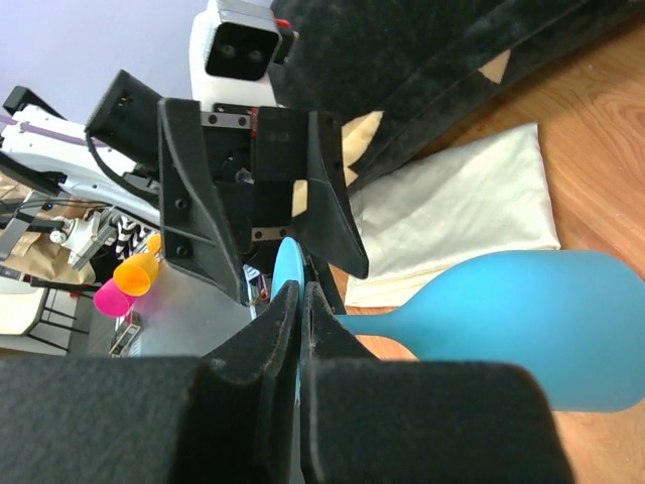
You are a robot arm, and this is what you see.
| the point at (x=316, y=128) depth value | 26 centimeters. |
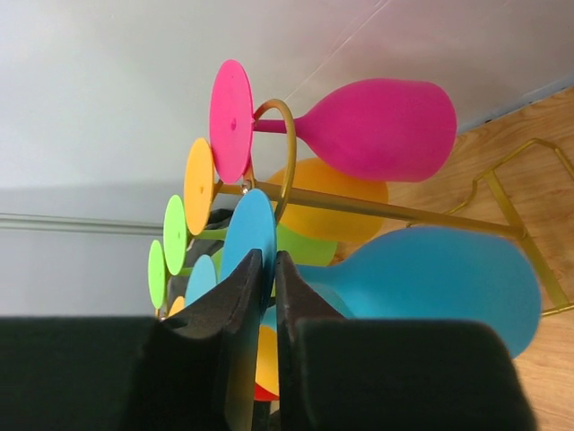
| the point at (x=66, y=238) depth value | 86 centimeters. |
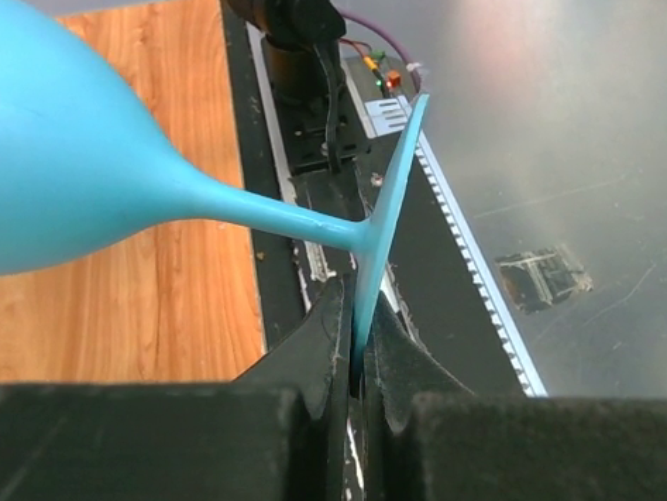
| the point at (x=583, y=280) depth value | 37 centimeters. |
